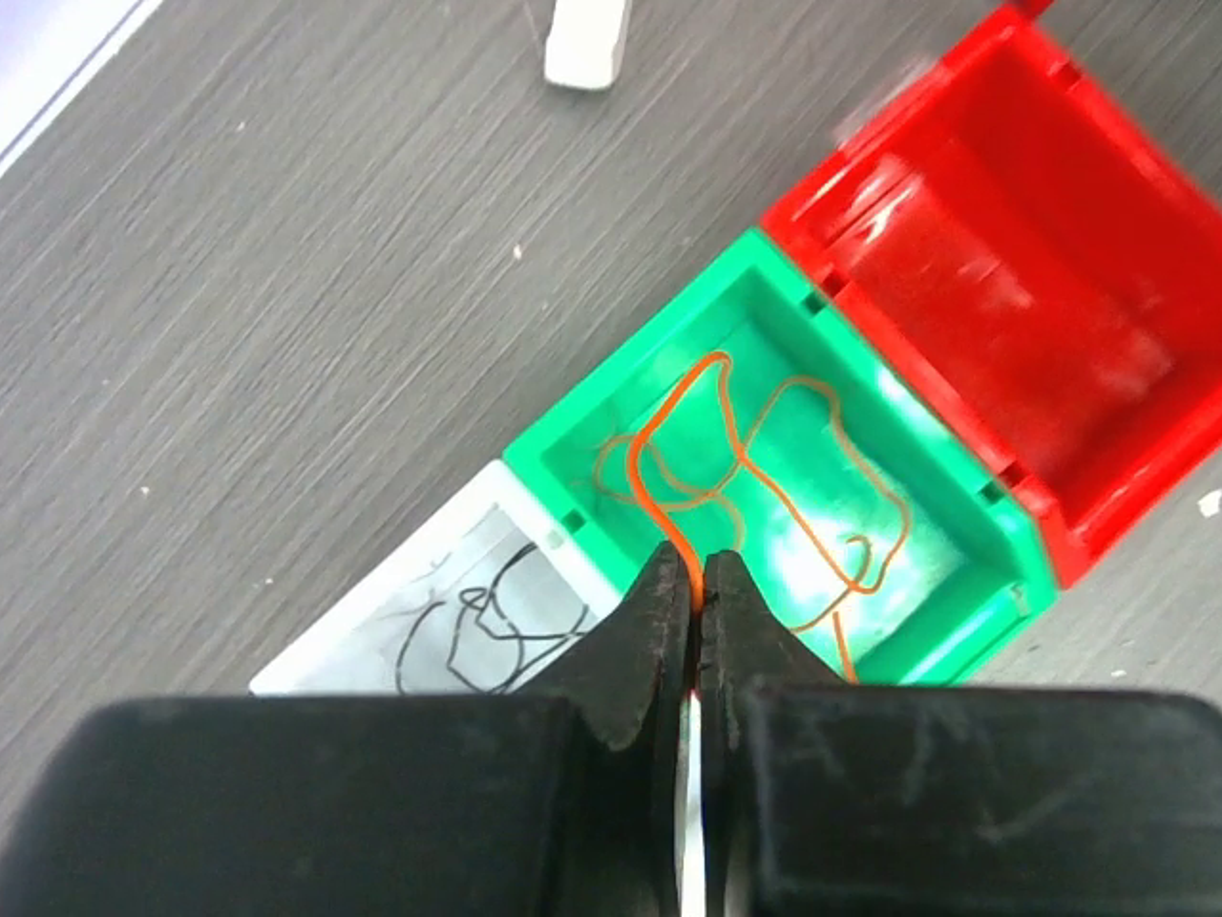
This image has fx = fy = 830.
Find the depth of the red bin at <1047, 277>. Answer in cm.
I'd estimate 35.7 cm.
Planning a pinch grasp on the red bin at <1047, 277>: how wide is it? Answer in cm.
roughly 11.9 cm
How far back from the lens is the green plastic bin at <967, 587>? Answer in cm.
33.2 cm.
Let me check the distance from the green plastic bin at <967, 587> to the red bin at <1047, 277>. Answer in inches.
Close to 5.5 in.
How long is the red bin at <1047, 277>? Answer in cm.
Around 17.8 cm, longest side.
